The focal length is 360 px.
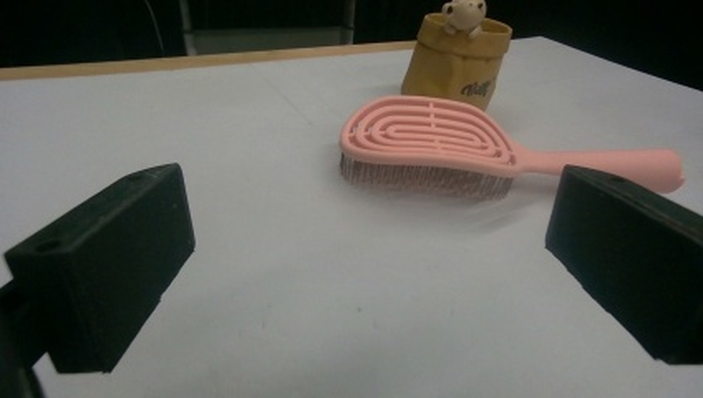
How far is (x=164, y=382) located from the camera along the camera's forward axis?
0.129 m

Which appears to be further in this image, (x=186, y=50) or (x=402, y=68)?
(x=186, y=50)

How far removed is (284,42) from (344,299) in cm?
180.0

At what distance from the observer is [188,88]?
1.071 ft

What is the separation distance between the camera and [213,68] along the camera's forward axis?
37.3 cm

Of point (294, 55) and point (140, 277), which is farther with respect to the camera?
point (294, 55)

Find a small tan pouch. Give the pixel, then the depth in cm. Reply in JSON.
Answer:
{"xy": [456, 63], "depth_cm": 28.8}

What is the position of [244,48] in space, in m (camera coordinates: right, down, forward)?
(-0.500, -0.700, 1.665)

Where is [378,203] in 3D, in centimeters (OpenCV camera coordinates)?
(1.6, 0.2, 22.4)

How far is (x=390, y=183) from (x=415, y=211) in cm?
2.6

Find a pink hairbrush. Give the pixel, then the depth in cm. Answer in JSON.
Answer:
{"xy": [440, 145], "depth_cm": 22.1}

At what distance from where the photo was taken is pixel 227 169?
23.4 centimetres

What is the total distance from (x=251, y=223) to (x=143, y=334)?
2.91 inches

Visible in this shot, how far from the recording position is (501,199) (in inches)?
9.40

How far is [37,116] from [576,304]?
36.7 cm

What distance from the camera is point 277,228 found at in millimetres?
197

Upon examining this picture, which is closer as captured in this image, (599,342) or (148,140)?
(599,342)

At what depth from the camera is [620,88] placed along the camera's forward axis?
45.8 cm

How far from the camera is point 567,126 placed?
34.7cm
